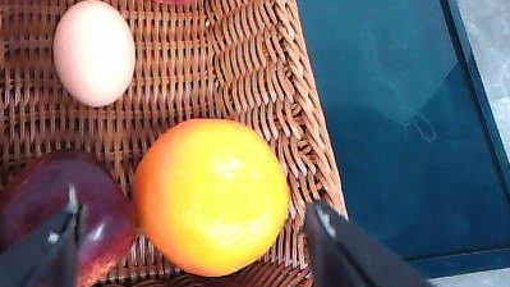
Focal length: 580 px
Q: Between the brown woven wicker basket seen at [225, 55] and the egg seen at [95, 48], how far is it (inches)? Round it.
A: Roughly 4 in.
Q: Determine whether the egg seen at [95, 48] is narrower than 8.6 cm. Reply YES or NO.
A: YES.
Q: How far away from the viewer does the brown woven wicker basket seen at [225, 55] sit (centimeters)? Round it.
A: Roughly 36 cm.
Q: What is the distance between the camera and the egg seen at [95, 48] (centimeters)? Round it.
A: Roughly 30 cm.
